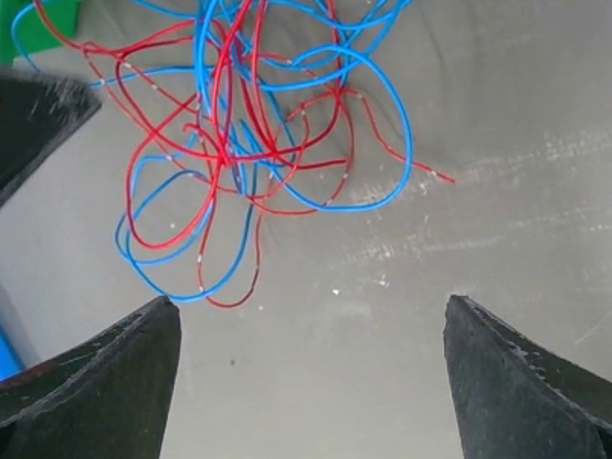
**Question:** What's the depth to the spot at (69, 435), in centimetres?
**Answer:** Approx. 8.3 cm

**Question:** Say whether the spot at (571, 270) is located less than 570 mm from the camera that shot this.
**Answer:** Yes

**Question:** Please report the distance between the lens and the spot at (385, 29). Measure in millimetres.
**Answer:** Approx. 249 mm

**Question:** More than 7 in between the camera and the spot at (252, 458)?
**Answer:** Yes

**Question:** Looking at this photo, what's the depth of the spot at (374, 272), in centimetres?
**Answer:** Approx. 29.8 cm

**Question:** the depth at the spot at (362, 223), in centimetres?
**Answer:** Approx. 29.2 cm

